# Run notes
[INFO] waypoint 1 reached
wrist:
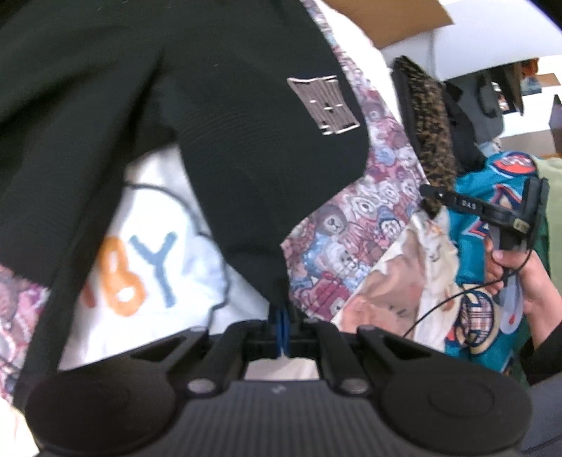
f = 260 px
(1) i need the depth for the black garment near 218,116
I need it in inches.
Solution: approximately 6.4 in
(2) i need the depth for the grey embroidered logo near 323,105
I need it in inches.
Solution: approximately 9.4 in
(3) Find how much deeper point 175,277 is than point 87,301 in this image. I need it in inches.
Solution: approximately 1.6 in
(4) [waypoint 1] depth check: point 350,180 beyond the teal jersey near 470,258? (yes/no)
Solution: no
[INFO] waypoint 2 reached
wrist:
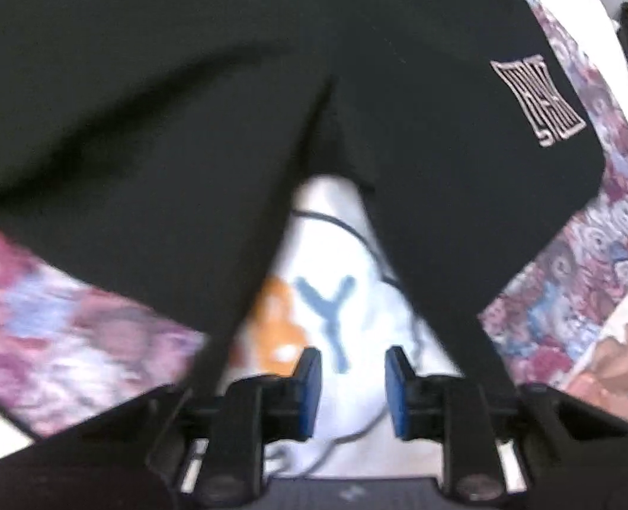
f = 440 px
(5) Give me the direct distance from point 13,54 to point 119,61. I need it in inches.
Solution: approximately 2.2 in
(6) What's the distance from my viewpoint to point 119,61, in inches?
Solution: approximately 6.8 in
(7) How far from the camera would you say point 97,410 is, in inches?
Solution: approximately 5.5 in
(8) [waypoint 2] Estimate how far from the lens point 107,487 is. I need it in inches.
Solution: approximately 2.2 in
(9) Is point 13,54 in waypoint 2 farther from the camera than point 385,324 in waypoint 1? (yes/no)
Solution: no
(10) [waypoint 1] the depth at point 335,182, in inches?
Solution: approximately 9.6 in
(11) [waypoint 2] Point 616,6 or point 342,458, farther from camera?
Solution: point 616,6
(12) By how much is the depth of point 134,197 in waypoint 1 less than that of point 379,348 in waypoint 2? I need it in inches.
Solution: 3.1 in
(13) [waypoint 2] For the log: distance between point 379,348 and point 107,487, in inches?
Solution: approximately 7.4 in
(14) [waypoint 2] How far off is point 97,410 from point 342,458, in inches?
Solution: approximately 4.9 in
